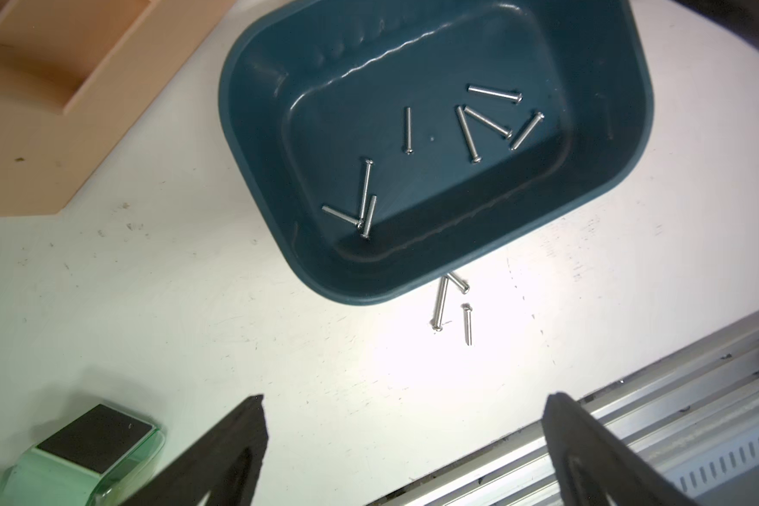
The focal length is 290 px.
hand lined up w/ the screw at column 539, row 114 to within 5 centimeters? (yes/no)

no

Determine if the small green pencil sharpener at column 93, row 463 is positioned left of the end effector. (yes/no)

yes

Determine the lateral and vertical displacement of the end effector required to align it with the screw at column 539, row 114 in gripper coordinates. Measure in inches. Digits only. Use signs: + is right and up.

[4.1, 2.7]

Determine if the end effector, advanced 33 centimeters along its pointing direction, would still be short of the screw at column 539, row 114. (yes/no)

no

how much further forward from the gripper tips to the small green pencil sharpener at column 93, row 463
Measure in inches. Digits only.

1.9

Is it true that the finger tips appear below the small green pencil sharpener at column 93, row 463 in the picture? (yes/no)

no

